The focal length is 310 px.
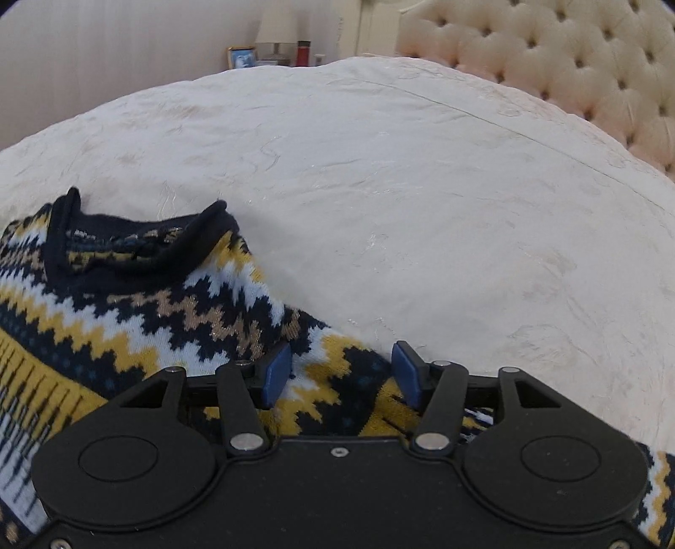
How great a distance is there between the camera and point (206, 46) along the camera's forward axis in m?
1.012

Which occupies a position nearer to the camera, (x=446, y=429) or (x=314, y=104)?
(x=446, y=429)

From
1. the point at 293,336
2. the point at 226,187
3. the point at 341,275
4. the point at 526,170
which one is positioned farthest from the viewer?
the point at 526,170

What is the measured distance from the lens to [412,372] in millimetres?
100

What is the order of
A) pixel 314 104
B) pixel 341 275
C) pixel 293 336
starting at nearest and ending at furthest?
pixel 293 336 → pixel 341 275 → pixel 314 104

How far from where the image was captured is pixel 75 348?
11.2cm

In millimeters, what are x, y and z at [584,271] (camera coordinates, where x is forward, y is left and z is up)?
(207, -204, 7)

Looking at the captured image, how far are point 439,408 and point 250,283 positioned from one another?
0.103 metres

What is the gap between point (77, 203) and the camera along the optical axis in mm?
191

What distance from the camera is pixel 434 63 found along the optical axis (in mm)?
616

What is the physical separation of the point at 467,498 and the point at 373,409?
0.237ft

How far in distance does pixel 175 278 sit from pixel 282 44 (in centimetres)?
143.9

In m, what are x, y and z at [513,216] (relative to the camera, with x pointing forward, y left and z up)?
(0.255, -0.157, 0.058)

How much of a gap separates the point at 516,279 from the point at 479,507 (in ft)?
0.594

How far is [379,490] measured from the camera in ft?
0.147

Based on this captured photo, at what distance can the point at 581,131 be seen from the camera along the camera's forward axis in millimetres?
474

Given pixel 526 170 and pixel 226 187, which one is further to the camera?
pixel 526 170

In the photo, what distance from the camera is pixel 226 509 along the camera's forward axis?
0.127 ft

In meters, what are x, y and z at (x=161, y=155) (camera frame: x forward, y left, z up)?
(0.271, 0.185, 0.129)

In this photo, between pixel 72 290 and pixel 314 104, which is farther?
pixel 314 104

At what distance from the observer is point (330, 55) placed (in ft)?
3.583

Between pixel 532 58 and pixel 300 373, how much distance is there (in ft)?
3.308

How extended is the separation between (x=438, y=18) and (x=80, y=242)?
3.614 ft
